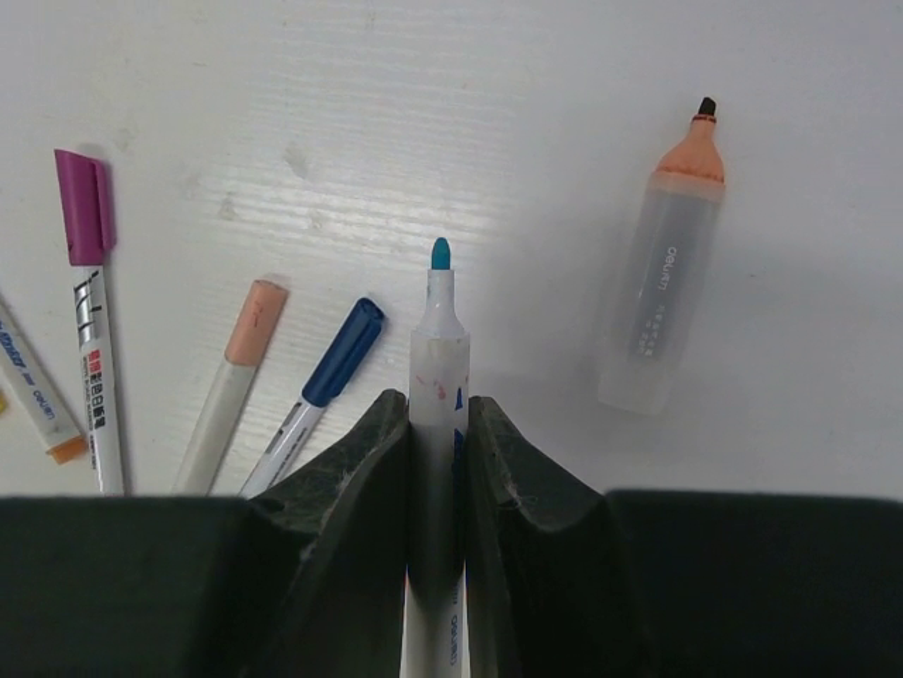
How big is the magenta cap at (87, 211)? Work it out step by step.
Actual size ≈ 4.0 cm
Opposite edges: (79, 154), (95, 264)
Apparent size = √((95 - 79)² + (264 - 154)²) = 111 px
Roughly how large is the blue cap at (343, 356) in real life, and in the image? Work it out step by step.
Actual size ≈ 4.3 cm
Opposite edges: (314, 404), (376, 304)
Apparent size = √((376 - 314)² + (404 - 304)²) = 118 px
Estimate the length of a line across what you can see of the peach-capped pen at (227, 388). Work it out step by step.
Actual size ≈ 1.3 cm
Opposite edges: (213, 383), (246, 396)
Apparent size = √((246 - 213)² + (396 - 383)²) = 35 px
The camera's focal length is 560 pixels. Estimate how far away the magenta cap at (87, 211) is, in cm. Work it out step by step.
Depth = focal length · actual size / apparent size = 560 · 4.0 / 111 = 20.2 cm
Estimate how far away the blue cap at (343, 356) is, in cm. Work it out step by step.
Depth = focal length · actual size / apparent size = 560 · 4.3 / 118 = 20.4 cm
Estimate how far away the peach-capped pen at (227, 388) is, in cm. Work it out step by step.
Depth = focal length · actual size / apparent size = 560 · 1.3 / 35 = 20.8 cm
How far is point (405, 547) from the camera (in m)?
0.120
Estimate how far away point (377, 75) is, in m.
0.193
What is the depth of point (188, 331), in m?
0.212
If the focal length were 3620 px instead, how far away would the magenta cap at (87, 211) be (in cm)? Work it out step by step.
Depth = focal length · actual size / apparent size = 3620 · 4.0 / 111 = 130.5 cm
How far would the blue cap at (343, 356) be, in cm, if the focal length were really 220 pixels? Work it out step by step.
Depth = focal length · actual size / apparent size = 220 · 4.3 / 118 = 8.0 cm
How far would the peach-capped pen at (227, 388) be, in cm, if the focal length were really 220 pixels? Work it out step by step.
Depth = focal length · actual size / apparent size = 220 · 1.3 / 35 = 8.2 cm
